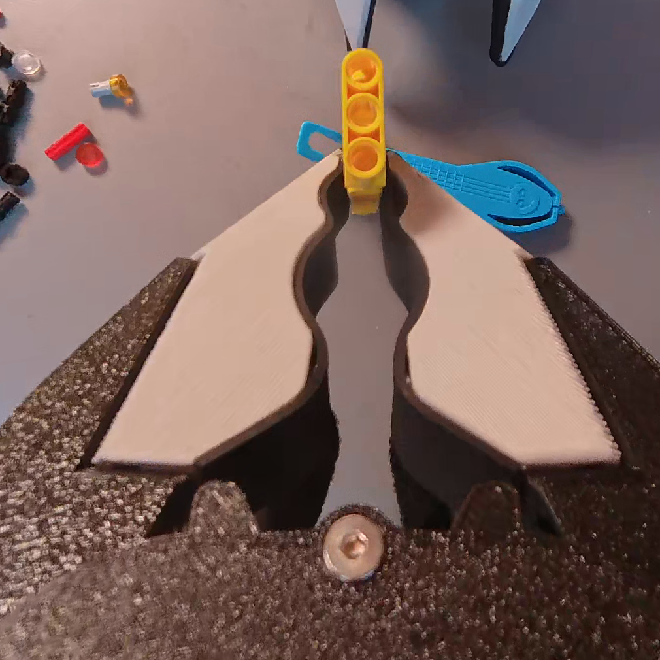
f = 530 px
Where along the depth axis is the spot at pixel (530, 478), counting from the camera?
6.7 centimetres

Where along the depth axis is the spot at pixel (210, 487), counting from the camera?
6.7 centimetres

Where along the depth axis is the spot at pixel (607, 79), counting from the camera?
18.2 centimetres

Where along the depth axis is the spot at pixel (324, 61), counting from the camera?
18.0 centimetres

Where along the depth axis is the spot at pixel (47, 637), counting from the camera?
5.5 centimetres

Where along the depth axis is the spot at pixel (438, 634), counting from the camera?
5.3 centimetres

